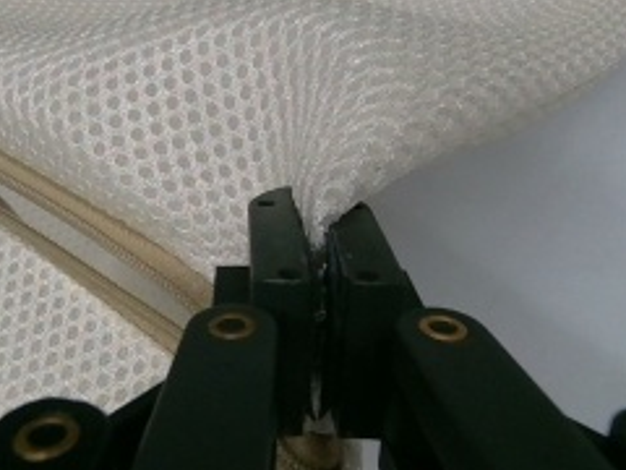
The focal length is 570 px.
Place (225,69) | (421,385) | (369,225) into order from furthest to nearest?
1. (225,69)
2. (369,225)
3. (421,385)

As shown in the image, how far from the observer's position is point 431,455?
0.07 metres

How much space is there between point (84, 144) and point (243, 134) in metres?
0.04

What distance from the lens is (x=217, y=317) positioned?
72 mm

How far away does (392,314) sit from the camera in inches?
3.11

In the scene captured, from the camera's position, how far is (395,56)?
11.3 centimetres

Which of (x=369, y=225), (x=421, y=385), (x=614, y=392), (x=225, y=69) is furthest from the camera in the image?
(x=614, y=392)

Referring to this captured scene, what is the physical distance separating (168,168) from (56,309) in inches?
1.53

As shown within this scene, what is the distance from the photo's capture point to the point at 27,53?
135 mm

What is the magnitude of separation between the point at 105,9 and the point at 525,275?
0.16 m

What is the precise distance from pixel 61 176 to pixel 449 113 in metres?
0.09

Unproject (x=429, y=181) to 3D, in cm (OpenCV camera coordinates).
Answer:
(3.7, -1.8, 19.0)

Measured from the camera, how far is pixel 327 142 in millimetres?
105

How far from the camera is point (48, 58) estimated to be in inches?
5.08

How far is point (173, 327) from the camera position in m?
0.11

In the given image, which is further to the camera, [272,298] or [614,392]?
[614,392]

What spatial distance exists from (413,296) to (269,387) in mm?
28

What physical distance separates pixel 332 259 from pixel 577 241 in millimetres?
118

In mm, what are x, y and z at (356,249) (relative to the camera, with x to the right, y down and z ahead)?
(6, 2, 87)

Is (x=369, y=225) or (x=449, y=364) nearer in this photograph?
(x=449, y=364)

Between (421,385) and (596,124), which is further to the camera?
(596,124)

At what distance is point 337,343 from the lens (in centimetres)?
8.3

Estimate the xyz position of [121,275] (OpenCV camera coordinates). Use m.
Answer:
(-0.041, 0.009, 0.119)
